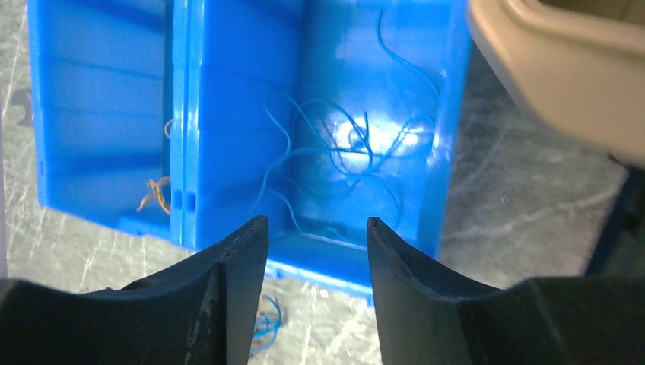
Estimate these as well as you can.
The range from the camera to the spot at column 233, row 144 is twenty-two centimetres.
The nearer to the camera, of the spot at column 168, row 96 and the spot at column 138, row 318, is the spot at column 138, row 318.
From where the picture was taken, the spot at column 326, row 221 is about twenty-nine centimetres away.
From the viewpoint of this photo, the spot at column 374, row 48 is twenty-six centimetres away.
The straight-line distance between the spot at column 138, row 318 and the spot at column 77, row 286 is fifty-two centimetres.
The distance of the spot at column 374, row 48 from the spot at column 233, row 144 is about thirteen centimetres.
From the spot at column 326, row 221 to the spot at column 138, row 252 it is twenty-five centimetres.
